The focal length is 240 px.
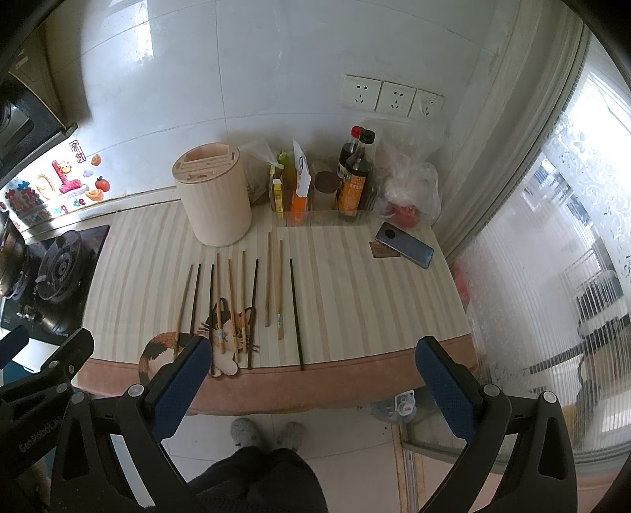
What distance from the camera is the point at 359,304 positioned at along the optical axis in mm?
452

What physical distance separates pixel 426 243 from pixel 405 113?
31.2 centimetres

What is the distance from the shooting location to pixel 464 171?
45.0 cm

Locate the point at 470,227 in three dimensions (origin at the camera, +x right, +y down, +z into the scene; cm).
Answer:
(39.2, -10.1, 52.3)

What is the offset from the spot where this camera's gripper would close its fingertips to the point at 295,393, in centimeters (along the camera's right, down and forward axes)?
(-3.7, 17.2, 23.1)

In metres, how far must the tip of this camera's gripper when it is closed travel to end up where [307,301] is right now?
0.317

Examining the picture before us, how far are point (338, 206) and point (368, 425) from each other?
3.061 ft

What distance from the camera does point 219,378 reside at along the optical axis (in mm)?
356

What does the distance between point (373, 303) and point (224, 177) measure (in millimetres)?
354

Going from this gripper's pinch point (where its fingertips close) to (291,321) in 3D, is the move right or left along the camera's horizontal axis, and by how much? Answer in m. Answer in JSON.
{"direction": "left", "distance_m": 0.047}

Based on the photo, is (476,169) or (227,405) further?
(476,169)

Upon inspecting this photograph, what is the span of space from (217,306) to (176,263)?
0.469 ft

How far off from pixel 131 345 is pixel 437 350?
1.653 feet

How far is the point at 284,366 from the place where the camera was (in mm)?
383

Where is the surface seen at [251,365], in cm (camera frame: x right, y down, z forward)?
(-11.1, 16.6, 37.3)

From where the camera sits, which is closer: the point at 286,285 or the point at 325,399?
the point at 325,399

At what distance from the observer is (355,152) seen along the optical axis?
43.8 cm

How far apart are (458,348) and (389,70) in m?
0.579

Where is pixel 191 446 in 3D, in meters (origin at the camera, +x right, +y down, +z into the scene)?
(-0.583, 0.830, 0.772)

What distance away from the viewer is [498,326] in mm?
458

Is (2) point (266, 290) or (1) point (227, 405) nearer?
(1) point (227, 405)

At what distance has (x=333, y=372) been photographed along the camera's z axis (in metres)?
0.385

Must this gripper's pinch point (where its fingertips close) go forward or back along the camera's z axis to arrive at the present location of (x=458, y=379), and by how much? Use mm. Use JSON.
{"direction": "back", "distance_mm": 56}

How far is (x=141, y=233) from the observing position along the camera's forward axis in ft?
1.573

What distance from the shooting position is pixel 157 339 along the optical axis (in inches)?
14.58
